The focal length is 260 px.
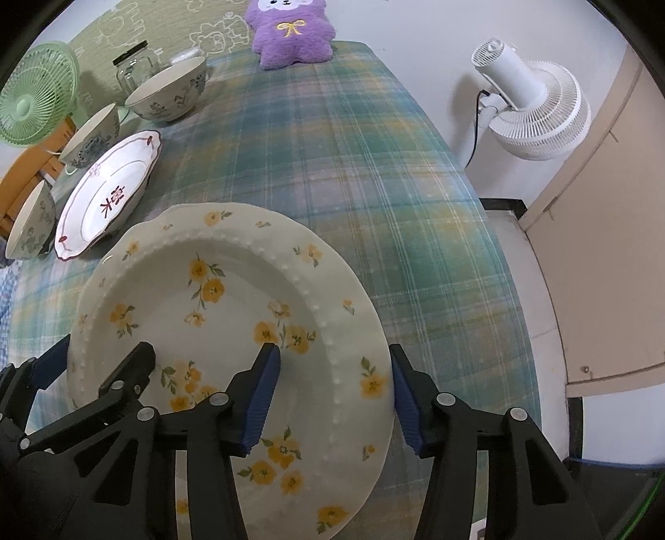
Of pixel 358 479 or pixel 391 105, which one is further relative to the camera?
pixel 391 105

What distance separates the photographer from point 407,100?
24.3cm

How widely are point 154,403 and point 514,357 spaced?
0.758 ft

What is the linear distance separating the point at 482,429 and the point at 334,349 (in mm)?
66

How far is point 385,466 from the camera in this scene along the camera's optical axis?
119 mm

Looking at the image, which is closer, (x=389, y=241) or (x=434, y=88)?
(x=389, y=241)

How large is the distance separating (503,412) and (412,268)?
117 mm

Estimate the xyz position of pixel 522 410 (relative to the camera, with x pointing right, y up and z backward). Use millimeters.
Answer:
(65, -42, -60)

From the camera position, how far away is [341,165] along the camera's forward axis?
0.199 meters

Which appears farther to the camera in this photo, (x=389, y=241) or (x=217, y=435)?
(x=389, y=241)

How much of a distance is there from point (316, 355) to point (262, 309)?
1.58 inches

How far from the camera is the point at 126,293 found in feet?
0.405

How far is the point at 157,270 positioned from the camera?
0.129 metres

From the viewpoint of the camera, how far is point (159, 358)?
4.93 inches

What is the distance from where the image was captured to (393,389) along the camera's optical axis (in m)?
0.094

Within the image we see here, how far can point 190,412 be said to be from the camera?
6.6cm

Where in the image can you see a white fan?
(535, 107)

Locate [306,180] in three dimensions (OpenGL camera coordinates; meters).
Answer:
(-0.019, 0.083, -0.193)
